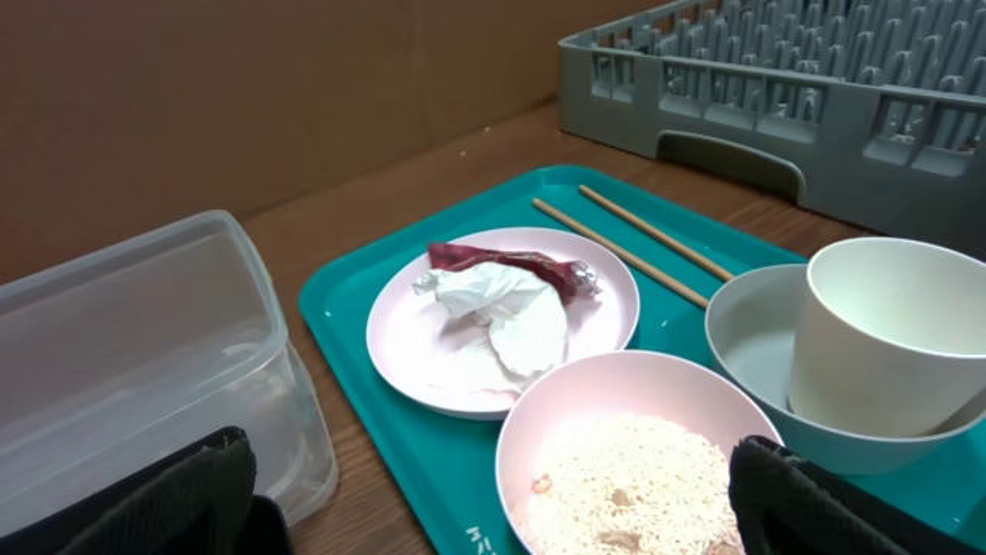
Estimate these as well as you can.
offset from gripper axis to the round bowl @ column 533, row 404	right by 2.1cm, down by 9.6cm
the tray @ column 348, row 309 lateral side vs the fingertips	left
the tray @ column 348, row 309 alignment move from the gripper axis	left by 11.5cm, down by 12.4cm
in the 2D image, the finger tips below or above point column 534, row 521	above
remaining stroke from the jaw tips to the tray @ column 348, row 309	27.6cm
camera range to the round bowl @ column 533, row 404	25.3cm
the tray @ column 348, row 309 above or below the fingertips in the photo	above
